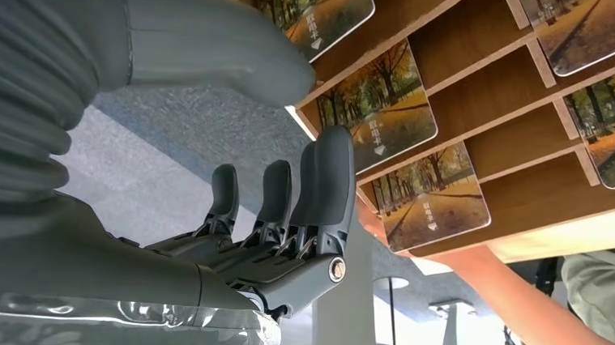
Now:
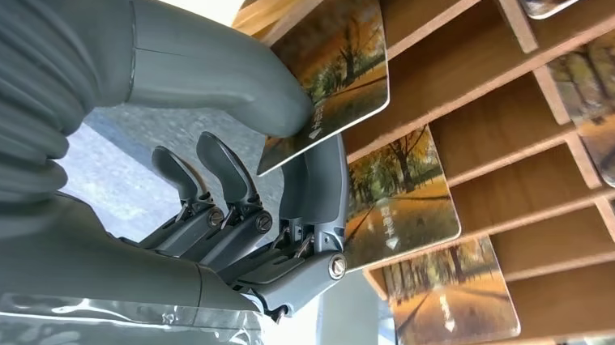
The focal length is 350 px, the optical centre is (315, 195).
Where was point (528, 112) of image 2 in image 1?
[494, 19]
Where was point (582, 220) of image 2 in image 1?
[543, 121]
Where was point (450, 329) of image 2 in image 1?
[432, 228]
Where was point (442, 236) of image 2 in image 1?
[421, 139]
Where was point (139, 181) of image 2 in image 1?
[131, 151]
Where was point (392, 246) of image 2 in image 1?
[380, 153]
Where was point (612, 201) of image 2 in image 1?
[567, 99]
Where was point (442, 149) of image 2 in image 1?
[421, 61]
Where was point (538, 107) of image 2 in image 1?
[502, 14]
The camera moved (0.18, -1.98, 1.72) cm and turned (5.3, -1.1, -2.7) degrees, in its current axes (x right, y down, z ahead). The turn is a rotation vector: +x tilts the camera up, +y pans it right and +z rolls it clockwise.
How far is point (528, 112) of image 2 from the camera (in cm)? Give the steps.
Same point in image 1: (494, 19)
Lens distortion: small
Without the rotation = (494, 19) rotated by (-5.3, 1.1, 2.7) degrees = (502, 65)
Parallax in y = 65 − 112 = -47 px
Pixels from centre = 65 − 195 = -130 px
Depth = (focal length × move down − pixels from centre × move ahead) / parallax = (350 × (-1.98) − (-130) × 1.72) / (-47) = (-693 − (-223.6)) / (-47) = -469.4 / (-47) = 10.0 cm
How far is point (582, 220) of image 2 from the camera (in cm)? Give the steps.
Same point in image 1: (543, 121)
Lens distortion: small
Without the rotation = (543, 121) rotated by (-5.3, 1.1, 2.7) degrees = (552, 164)
Parallax in y = 164 − 220 = -56 px
Pixels from centre = 164 − 195 = -31 px
Depth = (focal length × move down − pixels from centre × move ahead) / parallax = (350 × (-1.98) − (-31) × 1.72) / (-56) = (-693 − (-53.32)) / (-56) = -639.68 / (-56) = 11.4 cm
